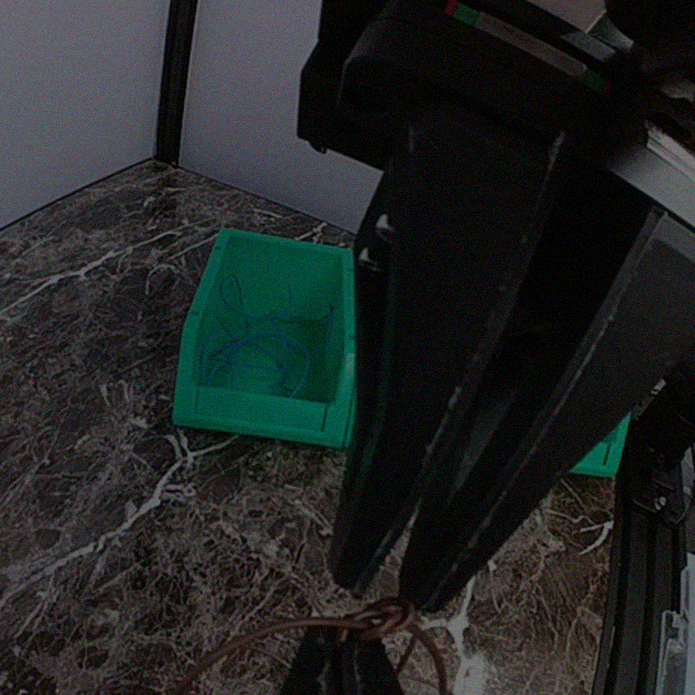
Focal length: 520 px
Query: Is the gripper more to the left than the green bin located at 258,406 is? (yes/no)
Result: No.
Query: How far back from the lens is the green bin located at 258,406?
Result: About 0.353 meters.
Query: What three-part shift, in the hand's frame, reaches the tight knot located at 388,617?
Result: Right: 0.008 meters, then up: 0.010 meters, then back: 0.001 meters.
